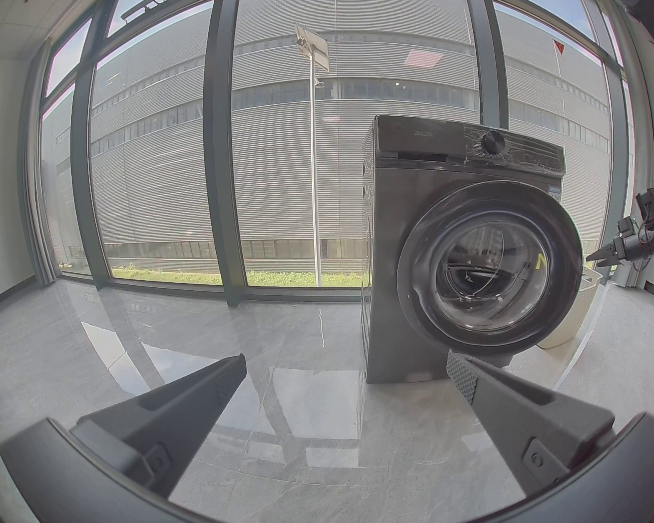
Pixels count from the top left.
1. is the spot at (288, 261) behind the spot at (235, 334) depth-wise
Yes.
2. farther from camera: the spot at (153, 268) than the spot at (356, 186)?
Yes.
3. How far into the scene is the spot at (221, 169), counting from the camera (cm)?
100.0 centimetres.
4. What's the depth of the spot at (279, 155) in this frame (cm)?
104.7 centimetres.
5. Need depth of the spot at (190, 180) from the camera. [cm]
111.9 centimetres.
